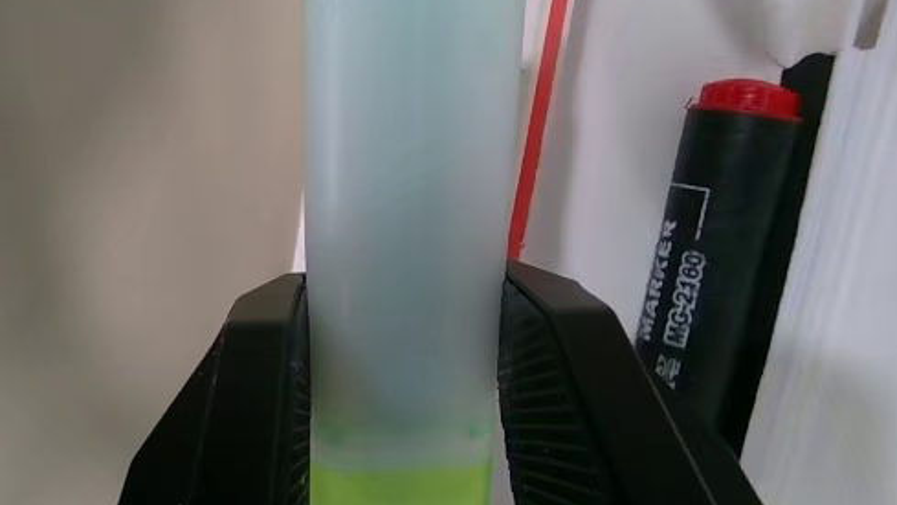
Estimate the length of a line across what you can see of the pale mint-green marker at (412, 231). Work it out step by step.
Physical span: about 2.3 cm
Edge pixels: (307, 231), (505, 231)
Apparent span = 505 - 307 = 198 px
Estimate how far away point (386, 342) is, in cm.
8.7
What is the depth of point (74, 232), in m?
0.148
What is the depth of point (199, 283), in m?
0.150
